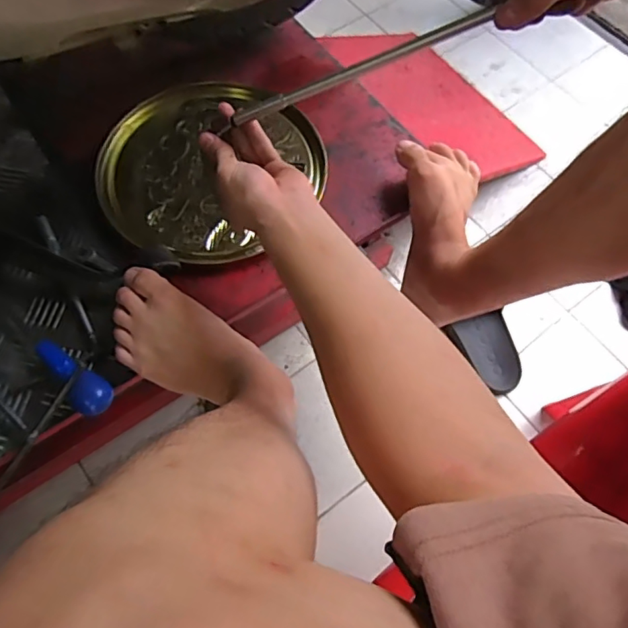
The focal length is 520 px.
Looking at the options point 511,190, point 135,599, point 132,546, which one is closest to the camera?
point 135,599

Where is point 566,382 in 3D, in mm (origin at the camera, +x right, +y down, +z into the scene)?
(426, 115, 885)

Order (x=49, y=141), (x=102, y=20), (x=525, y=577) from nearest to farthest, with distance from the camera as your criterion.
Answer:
1. (x=525, y=577)
2. (x=102, y=20)
3. (x=49, y=141)

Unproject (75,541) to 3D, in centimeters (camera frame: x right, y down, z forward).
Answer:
(-6.4, 6.1, 14.1)

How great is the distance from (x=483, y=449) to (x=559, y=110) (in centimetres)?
109.6

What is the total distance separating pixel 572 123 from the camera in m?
1.107

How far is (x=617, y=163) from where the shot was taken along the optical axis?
0.387 m

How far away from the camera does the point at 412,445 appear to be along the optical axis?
250 millimetres

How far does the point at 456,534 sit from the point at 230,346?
35.2 centimetres

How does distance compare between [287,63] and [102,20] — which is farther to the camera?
[287,63]

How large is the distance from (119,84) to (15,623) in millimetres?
725

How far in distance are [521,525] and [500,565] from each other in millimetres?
18

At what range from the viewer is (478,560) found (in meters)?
0.172

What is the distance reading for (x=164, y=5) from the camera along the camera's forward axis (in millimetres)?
411

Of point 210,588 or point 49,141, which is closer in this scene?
point 210,588

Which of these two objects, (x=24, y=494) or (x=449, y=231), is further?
(x=24, y=494)

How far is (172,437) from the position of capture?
268 mm

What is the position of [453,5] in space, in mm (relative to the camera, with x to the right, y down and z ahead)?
(334, -737, 1254)

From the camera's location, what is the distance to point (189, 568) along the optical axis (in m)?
0.134

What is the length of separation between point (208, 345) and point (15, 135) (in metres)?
0.399

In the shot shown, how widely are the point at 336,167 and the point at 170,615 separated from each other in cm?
58.4

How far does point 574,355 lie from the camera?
0.897 meters

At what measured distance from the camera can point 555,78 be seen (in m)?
1.135
